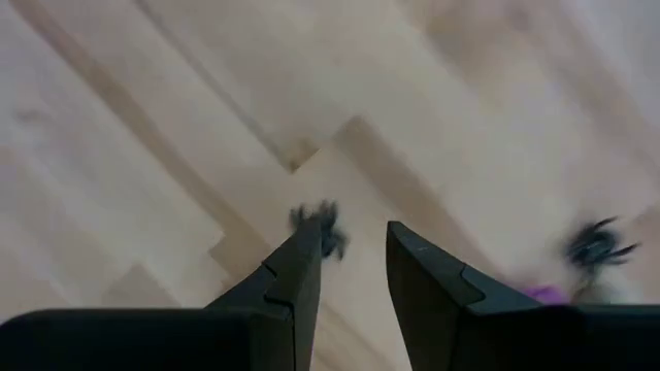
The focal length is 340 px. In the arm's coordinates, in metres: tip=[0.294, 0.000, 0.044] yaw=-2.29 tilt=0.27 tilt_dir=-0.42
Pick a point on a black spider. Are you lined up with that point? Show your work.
Black spider: at (592, 253)
Spot straight below the gripper: (357, 213)
Offset right in the picture: about 0.114 m
Offset up in the picture: about -0.019 m
Picture right, in the arm's axes = (cos(yaw), sin(yaw)) = (cos(-2.29), sin(-2.29)) = (-0.659, -0.752)
Picture up, in the arm's axes = (-sin(yaw), cos(yaw)) = (0.752, -0.659)
Move = offset right * picture right + offset up * picture up = 0.114 * (-0.659, -0.752) + (-0.019) * (0.752, -0.659) = (-0.089, -0.073) m
Goal = tip + move = (0.294, 0.000) + (-0.089, -0.073) = (0.205, -0.073) m
Length of the move = sqrt((-0.089)^2 + (-0.073)^2) = 0.115 m
Lined up (within 0.02 m)? 0.115 >= 0.02, so no
